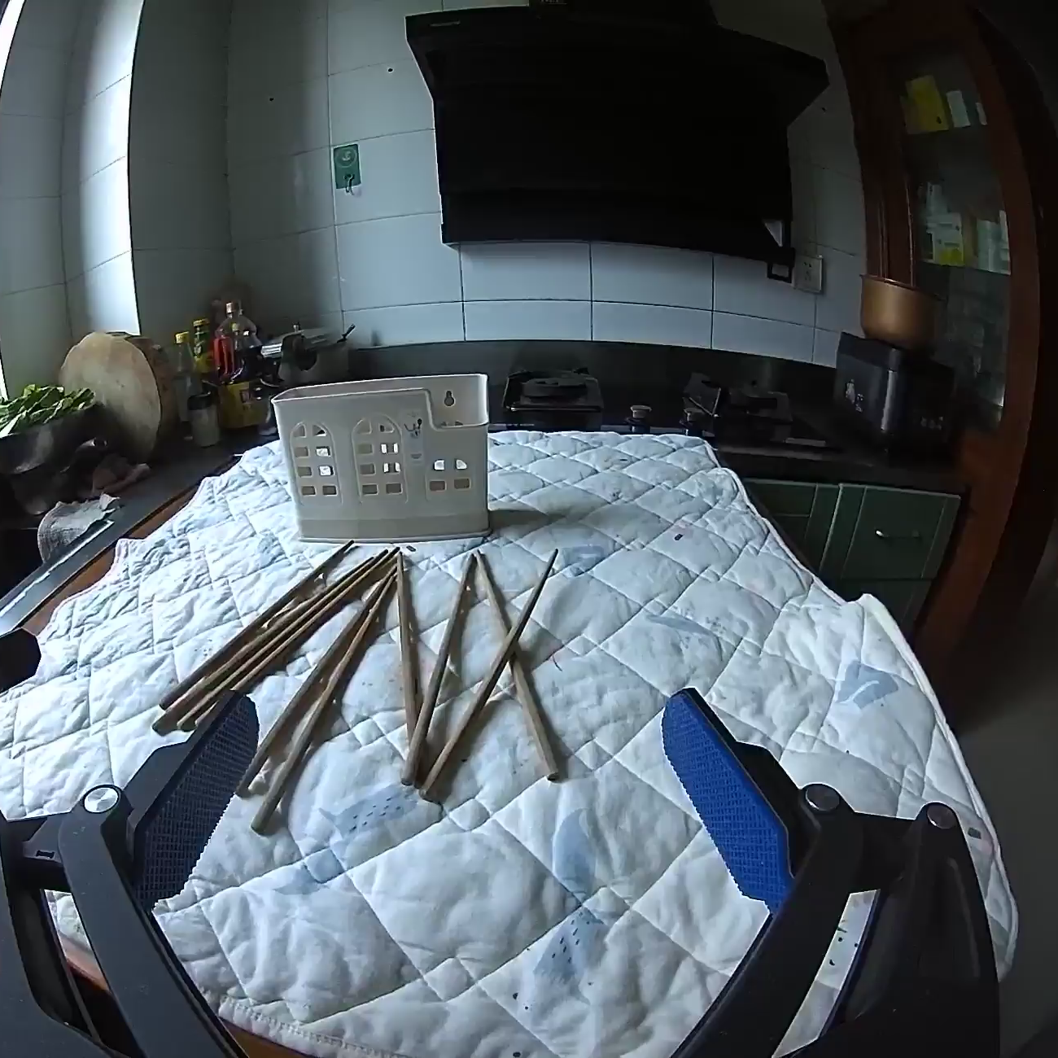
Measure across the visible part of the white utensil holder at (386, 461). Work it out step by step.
Physical size: about 18.4 cm
Edge pixels: (287, 466), (486, 455)
Size in pixels = sqrt((486 - 287)^2 + (466 - 455)^2) = 199 px
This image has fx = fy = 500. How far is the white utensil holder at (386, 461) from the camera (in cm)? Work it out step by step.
Distance from the camera = focal length * physical size / size in pixels = 500 * 18.4 / 199 = 46.2 cm
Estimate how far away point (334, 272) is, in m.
1.158
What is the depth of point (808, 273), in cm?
93.5
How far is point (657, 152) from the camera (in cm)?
81.4
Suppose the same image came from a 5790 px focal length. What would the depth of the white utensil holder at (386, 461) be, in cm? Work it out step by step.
Distance from the camera = focal length * physical size / size in pixels = 5790 * 18.4 / 199 = 535.4 cm
